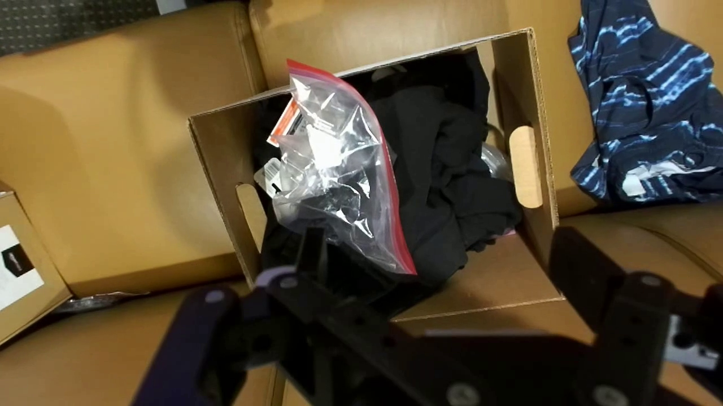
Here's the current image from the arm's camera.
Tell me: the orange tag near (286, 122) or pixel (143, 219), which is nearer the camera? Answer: orange tag near (286, 122)
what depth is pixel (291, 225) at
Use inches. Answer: 21.0
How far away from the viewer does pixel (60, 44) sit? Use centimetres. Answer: 75.2
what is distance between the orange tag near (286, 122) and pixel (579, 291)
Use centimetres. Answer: 49.1
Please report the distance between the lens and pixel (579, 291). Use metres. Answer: 0.140
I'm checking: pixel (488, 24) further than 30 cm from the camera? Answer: yes
